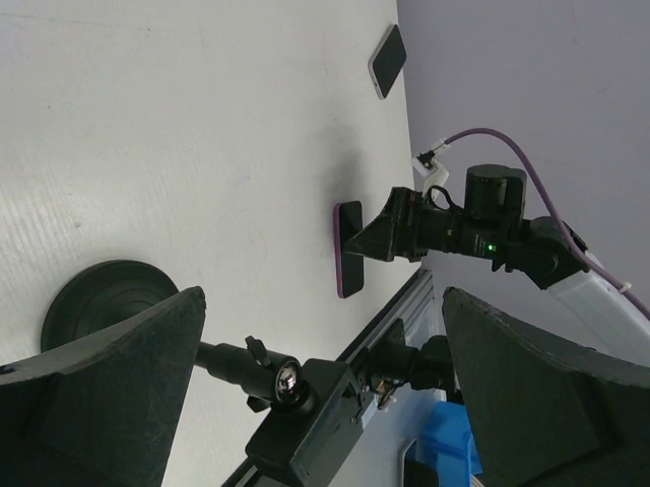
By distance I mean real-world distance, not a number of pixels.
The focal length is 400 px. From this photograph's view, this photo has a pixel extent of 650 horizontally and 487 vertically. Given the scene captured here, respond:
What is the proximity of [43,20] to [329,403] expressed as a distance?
12.36 inches

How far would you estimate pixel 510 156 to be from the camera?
783 mm

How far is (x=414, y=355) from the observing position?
2.259 feet

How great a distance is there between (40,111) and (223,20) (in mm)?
209

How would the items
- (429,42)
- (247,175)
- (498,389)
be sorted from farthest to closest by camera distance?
(429,42)
(247,175)
(498,389)

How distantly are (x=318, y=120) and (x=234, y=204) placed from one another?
19.8 cm

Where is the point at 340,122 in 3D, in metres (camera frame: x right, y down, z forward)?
(0.020, -0.190, 0.593)

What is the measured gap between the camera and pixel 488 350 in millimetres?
106

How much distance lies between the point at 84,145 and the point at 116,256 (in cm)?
8.6

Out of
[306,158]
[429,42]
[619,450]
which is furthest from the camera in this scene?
[429,42]

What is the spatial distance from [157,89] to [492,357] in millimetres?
345

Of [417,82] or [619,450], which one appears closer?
[619,450]

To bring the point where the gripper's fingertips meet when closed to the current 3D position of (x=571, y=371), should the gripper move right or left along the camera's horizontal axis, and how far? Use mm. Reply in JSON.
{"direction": "right", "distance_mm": 46}

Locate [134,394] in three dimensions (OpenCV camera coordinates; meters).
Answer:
(-0.046, 0.035, 0.095)

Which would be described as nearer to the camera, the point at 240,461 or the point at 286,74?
the point at 240,461

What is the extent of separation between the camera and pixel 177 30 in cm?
35.3

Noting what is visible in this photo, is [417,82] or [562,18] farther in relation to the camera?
[417,82]

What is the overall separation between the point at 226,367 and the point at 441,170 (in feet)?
1.38

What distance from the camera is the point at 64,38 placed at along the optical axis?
278mm

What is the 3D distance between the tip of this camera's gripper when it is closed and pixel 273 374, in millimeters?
89

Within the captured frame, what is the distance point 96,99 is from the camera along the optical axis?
29.8 cm

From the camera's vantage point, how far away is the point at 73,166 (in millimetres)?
287

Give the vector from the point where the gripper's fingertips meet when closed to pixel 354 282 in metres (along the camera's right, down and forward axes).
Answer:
(0.046, 0.035, 0.488)

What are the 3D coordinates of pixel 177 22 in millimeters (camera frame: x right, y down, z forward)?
(-134, -203, 352)

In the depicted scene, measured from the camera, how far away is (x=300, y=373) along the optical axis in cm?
23.3

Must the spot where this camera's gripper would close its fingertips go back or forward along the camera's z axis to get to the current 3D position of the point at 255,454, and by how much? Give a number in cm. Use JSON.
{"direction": "forward", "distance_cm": 6.6}

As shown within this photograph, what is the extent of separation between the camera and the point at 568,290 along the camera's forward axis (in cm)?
47.6
